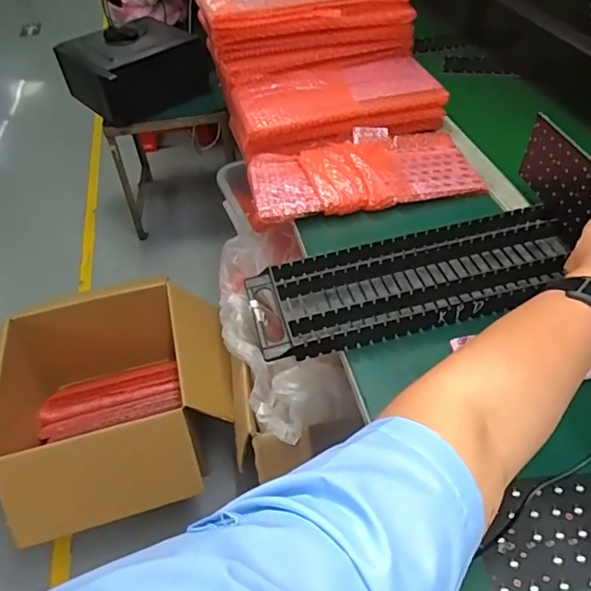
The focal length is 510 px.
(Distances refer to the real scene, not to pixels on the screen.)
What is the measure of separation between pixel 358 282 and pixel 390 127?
0.366 meters

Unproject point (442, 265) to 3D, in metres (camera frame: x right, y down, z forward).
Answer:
(0.193, -0.040, 0.672)

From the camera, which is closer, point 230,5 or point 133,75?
point 230,5

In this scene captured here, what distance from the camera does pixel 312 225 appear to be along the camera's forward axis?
762mm

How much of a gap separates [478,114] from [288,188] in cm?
53.7

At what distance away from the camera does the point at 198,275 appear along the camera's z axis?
207.8 cm

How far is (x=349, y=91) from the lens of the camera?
0.864 m

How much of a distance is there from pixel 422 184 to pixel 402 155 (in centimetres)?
8.5

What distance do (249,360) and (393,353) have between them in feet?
1.617

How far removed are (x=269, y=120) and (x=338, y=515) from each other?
0.704m

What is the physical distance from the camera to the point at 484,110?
1.062 meters

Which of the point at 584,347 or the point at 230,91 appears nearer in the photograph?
the point at 584,347

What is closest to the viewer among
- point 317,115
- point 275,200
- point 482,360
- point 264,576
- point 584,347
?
point 264,576

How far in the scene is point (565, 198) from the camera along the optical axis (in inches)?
25.66

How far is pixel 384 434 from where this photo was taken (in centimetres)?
29.1

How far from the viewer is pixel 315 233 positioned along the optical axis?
2.471 ft

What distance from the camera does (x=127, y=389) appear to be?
1351 millimetres

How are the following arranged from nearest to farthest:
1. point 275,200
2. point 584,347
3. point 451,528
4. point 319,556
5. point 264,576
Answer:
point 264,576
point 319,556
point 451,528
point 584,347
point 275,200

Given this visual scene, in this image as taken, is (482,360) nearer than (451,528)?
No

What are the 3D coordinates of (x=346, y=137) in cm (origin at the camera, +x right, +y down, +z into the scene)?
(8.6, -26.8, 86.8)

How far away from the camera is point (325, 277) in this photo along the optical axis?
65.0 cm

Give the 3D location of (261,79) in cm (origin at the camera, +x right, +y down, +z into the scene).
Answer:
(-6.2, -39.0, 92.2)

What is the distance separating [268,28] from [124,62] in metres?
0.913
